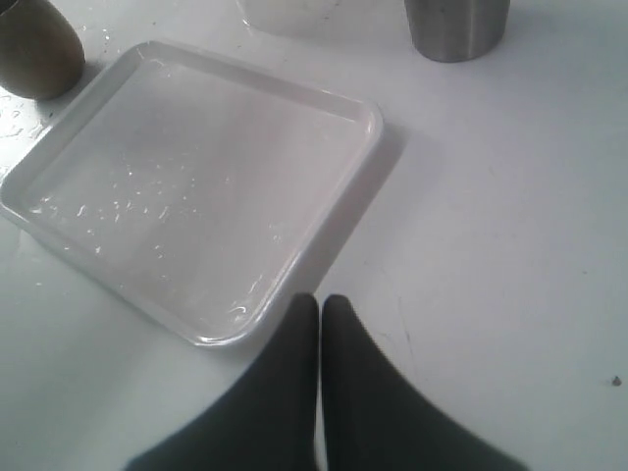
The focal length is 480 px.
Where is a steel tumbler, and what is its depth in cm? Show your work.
Pixel: (456, 25)
Edge pixels: (409, 31), (503, 31)
Size in the image = 503 - 409 = 94 px
True size ≈ 5.9 cm
Depth = focal length × true size / size in the image = 480 × 5.9 / 94 = 30.1 cm
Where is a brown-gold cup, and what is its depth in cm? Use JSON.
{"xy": [34, 44], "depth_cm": 37.2}
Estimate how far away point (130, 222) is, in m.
0.32
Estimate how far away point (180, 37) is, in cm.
42.0
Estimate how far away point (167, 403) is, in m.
0.25
